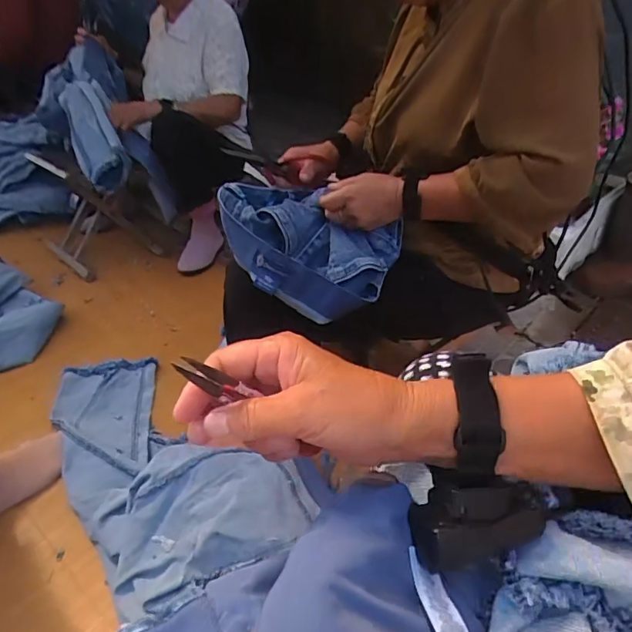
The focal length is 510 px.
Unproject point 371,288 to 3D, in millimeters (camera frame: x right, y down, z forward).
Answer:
(79, -38, 720)

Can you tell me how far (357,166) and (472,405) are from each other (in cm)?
77.0

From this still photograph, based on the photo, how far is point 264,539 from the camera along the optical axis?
0.723 metres

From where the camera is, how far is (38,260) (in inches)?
61.07

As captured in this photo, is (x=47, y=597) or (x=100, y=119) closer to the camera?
(x=47, y=597)

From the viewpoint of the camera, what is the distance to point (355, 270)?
2.289 feet

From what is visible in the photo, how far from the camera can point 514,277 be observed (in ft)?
2.711

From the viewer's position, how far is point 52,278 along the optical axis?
1490mm

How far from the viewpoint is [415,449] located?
284 mm

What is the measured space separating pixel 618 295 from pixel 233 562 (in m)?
1.283

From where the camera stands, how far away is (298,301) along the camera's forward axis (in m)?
0.705

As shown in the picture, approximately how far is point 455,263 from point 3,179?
1.640 metres

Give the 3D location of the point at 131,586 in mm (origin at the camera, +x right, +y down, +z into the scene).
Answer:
(-248, 364, 688)

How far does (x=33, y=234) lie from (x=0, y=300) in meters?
0.497

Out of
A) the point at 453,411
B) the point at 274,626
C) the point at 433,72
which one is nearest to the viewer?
the point at 274,626

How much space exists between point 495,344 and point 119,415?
34.30 inches

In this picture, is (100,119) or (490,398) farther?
(100,119)

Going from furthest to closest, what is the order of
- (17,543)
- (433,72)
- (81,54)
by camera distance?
(81,54) > (17,543) > (433,72)

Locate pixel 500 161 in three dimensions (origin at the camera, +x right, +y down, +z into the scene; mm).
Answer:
(219, -184, 608)

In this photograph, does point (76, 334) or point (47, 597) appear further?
point (76, 334)

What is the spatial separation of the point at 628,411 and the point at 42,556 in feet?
2.660

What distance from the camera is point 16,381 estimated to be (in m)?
1.087

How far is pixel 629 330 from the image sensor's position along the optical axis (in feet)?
4.737
